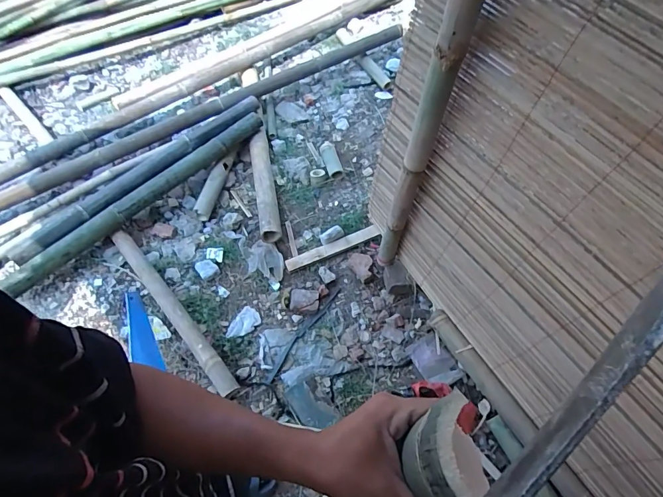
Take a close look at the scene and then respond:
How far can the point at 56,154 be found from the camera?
6.027ft

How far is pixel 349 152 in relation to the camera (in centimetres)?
201.0

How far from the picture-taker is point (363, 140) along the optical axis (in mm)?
2046

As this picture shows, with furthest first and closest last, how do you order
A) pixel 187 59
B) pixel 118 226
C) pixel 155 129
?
pixel 187 59 → pixel 155 129 → pixel 118 226

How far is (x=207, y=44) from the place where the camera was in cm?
251.9

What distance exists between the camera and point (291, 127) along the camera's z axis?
2086 mm

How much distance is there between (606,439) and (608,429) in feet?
0.132

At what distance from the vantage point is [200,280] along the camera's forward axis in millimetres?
1615

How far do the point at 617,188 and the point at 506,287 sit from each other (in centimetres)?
45.9

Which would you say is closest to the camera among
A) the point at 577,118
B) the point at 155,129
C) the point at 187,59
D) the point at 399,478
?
the point at 399,478

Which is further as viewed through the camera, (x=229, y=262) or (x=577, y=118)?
(x=229, y=262)

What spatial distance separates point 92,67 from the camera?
2.341 meters

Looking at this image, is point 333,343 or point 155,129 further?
point 155,129

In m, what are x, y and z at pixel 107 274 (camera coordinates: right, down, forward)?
(-0.882, 0.100, 1.597)

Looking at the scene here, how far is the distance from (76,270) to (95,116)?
0.943 meters

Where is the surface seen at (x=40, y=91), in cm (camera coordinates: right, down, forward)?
(-160.5, -86.5, 224.3)

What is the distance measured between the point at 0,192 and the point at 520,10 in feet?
6.591

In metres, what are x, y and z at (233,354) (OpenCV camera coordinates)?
(-0.356, 0.385, 1.478)

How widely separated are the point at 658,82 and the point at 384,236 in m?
1.005

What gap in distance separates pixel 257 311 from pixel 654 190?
49.49 inches

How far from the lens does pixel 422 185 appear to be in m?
1.227

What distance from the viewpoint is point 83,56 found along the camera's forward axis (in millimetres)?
2321
